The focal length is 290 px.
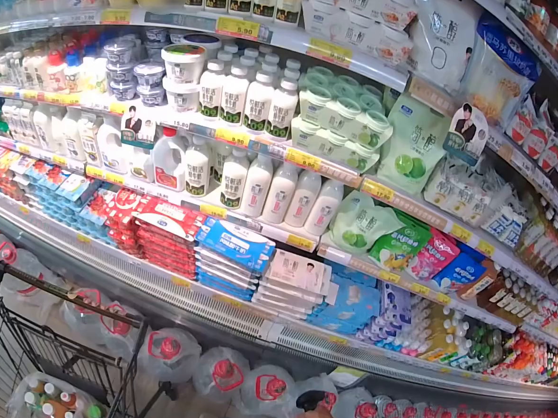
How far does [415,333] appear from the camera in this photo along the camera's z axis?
45.09 inches

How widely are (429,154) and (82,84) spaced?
3.311 ft

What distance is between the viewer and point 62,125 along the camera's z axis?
31.68 inches

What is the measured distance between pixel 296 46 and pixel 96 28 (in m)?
0.809

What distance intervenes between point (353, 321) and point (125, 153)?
1.081m

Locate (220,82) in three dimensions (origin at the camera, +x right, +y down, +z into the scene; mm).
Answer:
(-131, -318, 664)

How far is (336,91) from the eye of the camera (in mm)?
687

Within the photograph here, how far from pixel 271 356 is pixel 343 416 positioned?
461 millimetres

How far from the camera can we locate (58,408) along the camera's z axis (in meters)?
0.582

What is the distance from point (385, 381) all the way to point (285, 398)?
1.607 ft

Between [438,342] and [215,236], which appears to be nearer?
[215,236]

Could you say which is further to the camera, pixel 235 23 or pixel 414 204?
pixel 414 204

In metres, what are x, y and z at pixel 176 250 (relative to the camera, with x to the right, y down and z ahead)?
(-0.378, 0.154, 1.022)

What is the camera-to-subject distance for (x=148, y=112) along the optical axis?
27.42 inches

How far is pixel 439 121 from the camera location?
2.016 feet

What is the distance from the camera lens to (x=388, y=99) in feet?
2.288

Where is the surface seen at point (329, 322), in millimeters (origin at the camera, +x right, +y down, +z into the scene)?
(221, 450, 1112)

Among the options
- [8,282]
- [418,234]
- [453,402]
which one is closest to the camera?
[418,234]

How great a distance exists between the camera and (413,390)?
117.3cm

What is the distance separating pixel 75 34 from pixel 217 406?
67.15 inches

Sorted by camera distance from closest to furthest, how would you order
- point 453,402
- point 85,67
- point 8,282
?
point 85,67 → point 8,282 → point 453,402

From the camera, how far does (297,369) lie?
1.125 metres

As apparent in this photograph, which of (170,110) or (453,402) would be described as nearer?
(170,110)
